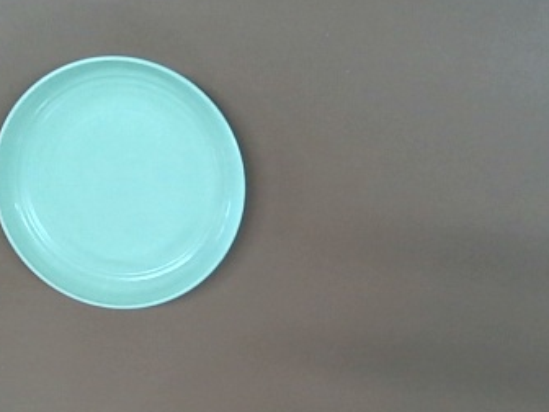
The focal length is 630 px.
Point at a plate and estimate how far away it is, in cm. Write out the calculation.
Pixel: (121, 185)
Opposite edges: (118, 58), (118, 308)
Span in pixels = 308 - 58 = 250 px
True span ~ 20.0 cm
Depth = focal length * true span / span in pixels = 630 * 20.0 / 250 = 50.4 cm
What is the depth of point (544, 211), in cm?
50.8
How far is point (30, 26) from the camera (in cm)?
47.9
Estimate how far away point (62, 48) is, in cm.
48.3
